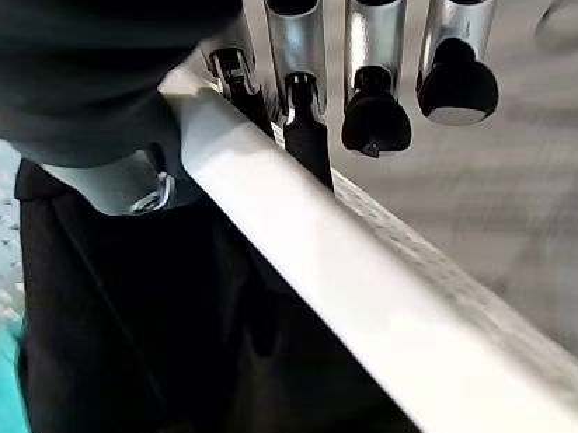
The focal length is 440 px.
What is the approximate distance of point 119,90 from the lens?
9.8cm

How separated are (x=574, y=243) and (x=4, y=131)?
77.3 centimetres

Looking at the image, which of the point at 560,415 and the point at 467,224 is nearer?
the point at 560,415

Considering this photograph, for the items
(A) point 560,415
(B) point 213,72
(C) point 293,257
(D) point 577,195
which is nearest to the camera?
(A) point 560,415

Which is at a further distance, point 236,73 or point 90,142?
point 236,73

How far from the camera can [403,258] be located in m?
0.101

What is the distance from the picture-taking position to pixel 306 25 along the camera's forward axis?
145 millimetres

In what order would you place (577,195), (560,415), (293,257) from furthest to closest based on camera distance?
(577,195) > (293,257) > (560,415)

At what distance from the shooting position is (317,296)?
0.355 ft

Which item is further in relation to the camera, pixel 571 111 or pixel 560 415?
pixel 571 111

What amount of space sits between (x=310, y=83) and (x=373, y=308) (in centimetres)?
9.9

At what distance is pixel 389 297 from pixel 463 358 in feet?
0.063

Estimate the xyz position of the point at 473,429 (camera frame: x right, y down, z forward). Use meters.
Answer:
(0.036, 0.042, 0.087)

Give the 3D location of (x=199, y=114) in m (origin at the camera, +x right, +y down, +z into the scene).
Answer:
(-0.027, -0.032, 0.138)

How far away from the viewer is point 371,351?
9.9cm

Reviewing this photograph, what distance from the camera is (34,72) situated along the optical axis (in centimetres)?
8.6

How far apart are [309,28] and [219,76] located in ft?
0.113

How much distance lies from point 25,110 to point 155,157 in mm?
48

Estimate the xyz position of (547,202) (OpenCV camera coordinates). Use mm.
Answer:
(436, -23, 715)

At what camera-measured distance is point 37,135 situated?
107 mm

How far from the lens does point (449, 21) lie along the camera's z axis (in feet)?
0.438

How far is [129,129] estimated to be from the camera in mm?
120
